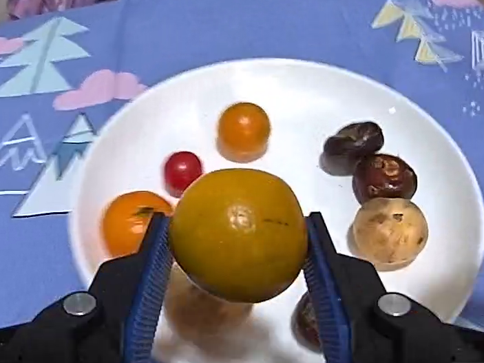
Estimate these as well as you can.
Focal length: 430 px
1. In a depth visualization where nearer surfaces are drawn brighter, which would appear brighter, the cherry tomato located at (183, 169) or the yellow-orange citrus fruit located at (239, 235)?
The yellow-orange citrus fruit
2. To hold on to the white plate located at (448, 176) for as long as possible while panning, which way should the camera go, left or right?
Right
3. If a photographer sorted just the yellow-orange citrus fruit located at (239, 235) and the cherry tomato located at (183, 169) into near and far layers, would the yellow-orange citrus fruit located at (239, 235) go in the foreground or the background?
The foreground
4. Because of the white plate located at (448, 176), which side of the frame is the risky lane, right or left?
Right
